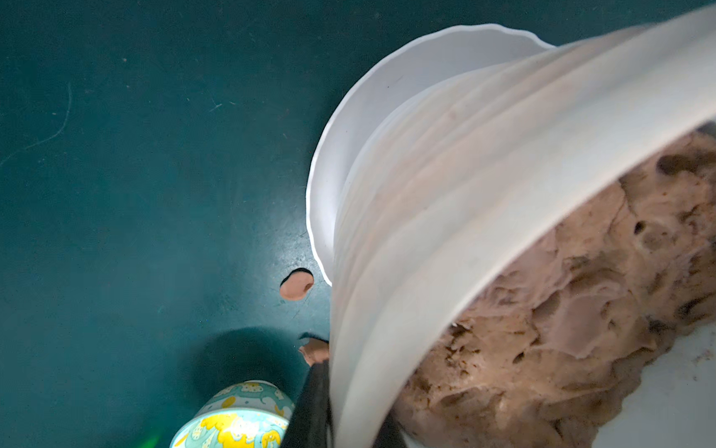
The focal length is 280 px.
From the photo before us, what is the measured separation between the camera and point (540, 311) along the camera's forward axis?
0.424 ft

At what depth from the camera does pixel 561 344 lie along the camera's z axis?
13.3 centimetres

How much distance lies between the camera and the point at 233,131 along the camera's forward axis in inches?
7.57

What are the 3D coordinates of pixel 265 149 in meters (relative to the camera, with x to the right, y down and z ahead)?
(-0.067, -0.050, 0.199)

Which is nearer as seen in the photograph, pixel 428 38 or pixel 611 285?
pixel 611 285

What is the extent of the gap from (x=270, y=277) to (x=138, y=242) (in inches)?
4.22

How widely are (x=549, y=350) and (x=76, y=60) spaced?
312mm

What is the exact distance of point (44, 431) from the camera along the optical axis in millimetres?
293

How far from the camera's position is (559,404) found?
149mm

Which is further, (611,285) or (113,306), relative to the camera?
(113,306)

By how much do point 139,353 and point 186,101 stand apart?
228 mm

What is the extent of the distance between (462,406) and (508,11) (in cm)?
21.9

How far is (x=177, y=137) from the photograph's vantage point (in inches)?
7.49

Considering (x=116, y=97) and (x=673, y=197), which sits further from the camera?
(x=116, y=97)

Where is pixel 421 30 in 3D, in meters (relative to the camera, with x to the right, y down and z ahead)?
(0.040, -0.116, 0.181)

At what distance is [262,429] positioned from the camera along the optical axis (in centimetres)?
30.2

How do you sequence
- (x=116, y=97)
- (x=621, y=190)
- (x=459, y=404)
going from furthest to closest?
(x=116, y=97), (x=459, y=404), (x=621, y=190)

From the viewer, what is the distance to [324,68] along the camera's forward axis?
0.603ft

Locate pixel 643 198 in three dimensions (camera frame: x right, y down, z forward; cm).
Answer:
(11.3, -0.9, 11.5)

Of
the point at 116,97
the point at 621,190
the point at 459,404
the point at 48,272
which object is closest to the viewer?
the point at 621,190

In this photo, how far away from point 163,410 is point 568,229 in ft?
1.27

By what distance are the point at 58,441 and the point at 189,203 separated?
338 mm

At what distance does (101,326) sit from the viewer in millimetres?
243
